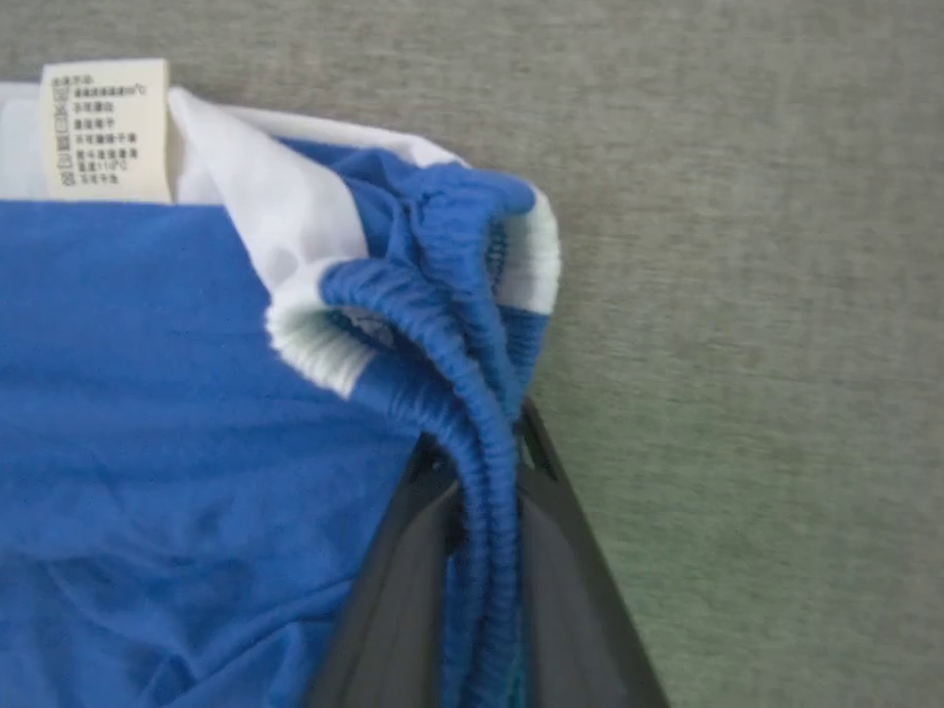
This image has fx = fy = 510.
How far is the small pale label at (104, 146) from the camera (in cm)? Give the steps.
True size ~ 2.7 cm
Edge pixels: (103, 61), (106, 200)
Apparent size = sqrt((106 - 103)**2 + (200 - 61)**2) = 139 px
Depth = focal length * true size / apparent size = 510 * 2.7 / 139 = 9.9 cm
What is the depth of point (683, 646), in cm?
10.5
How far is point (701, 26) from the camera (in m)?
0.100
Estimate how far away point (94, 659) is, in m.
0.108
